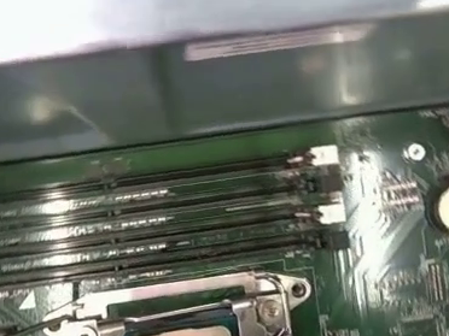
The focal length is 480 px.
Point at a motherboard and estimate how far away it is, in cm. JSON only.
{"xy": [419, 329], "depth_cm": 18.8}
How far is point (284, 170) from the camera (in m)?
0.181
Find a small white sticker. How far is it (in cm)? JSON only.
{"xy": [339, 34], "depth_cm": 7.5}
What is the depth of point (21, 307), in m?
0.183
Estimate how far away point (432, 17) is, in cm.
7.3
